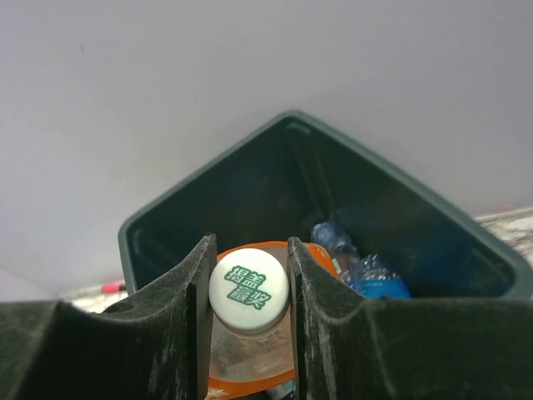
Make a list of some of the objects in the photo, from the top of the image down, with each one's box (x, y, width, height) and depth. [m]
- dark green plastic bin: [119, 112, 414, 186]; 0.466 m
- clear plastic bottle: [311, 222, 100, 76]; 0.410 m
- clear plastic bottle: [209, 242, 128, 156]; 0.117 m

